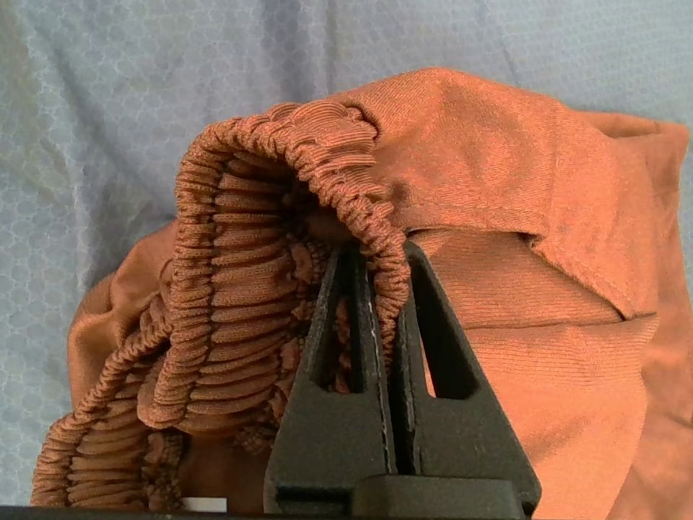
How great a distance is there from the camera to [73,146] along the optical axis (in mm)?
184

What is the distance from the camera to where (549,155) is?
214 mm

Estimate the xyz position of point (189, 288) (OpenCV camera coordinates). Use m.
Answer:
(-0.043, 0.008, 0.127)

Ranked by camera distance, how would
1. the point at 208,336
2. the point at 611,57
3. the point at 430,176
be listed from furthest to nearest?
the point at 611,57, the point at 430,176, the point at 208,336

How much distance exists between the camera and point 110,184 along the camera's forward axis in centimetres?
19.0

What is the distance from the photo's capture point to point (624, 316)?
0.24m

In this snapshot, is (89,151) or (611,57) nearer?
(89,151)

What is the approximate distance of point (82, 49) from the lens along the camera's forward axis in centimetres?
19.0

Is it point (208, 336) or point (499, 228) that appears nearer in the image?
point (208, 336)

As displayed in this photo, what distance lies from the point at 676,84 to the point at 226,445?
1.481 ft

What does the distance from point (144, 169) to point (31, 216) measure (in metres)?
0.05

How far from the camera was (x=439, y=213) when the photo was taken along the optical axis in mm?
173

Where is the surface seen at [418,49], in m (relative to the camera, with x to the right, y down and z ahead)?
(0.042, -0.122, 0.273)

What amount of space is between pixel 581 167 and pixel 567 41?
0.525ft

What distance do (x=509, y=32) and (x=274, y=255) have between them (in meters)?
0.26

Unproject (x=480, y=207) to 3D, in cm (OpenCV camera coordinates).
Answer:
(5.3, -2.1, 18.6)

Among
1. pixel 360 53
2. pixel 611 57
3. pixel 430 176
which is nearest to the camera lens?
pixel 430 176

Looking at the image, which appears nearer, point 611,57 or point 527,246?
point 527,246

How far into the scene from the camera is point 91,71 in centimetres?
19.1

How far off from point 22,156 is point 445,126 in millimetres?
166

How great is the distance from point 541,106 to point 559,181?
35mm

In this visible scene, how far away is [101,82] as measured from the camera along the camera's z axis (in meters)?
0.19

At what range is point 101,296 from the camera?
160 mm
